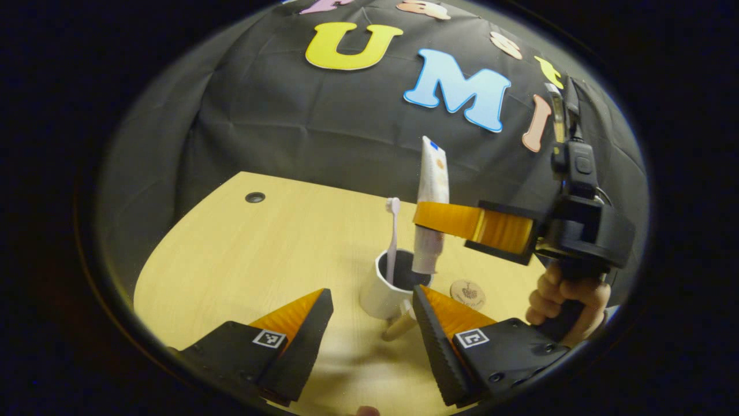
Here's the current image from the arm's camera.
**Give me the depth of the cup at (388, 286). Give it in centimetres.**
about 22.1 cm

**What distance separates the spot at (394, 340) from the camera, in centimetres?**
about 23.5 cm

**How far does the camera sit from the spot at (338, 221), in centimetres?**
about 46.8 cm

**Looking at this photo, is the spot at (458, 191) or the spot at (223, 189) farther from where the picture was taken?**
the spot at (458, 191)

